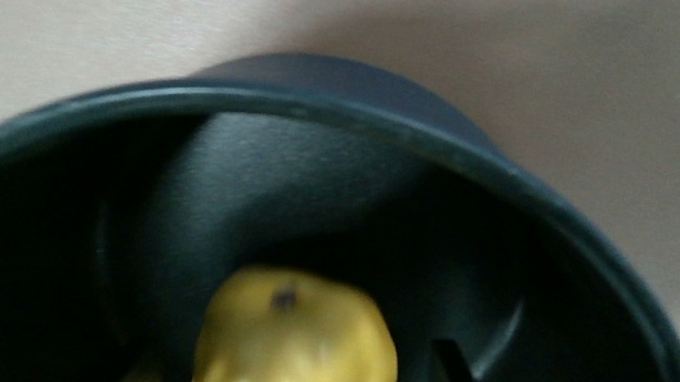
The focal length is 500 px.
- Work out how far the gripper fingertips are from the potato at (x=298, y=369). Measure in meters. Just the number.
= 0.033
